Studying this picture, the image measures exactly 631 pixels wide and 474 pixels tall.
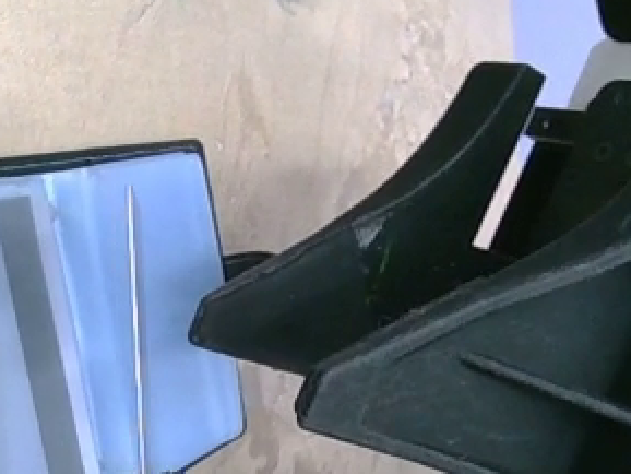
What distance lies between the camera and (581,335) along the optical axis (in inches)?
7.44

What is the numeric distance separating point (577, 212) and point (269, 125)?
14.3 centimetres

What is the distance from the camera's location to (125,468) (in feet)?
0.756

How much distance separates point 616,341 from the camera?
0.194m

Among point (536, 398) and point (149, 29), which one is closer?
point (536, 398)

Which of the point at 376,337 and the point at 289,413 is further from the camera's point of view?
the point at 289,413

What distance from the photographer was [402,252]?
23.3cm

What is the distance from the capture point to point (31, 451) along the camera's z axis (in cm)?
19.9

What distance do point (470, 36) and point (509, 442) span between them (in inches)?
16.84

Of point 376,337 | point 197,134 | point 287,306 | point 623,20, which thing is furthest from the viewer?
point 197,134

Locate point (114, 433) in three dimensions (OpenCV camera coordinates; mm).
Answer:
(-56, 54, 228)

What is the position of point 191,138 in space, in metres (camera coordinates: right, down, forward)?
(-0.042, -0.033, 0.291)

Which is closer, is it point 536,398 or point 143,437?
point 536,398

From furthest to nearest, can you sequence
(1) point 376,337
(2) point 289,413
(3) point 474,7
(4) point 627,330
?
(3) point 474,7 > (2) point 289,413 > (4) point 627,330 > (1) point 376,337

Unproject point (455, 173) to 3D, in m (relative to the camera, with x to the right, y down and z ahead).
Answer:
(0.036, -0.016, 0.238)

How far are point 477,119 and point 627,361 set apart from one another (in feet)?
0.268

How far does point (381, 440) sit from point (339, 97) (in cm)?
24.9

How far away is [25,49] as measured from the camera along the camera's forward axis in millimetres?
226

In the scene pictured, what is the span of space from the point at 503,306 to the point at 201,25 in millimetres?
172

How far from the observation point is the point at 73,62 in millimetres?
243

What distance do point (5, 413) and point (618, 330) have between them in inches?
5.55

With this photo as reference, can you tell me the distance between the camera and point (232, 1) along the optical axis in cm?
32.4

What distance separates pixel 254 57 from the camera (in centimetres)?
33.3
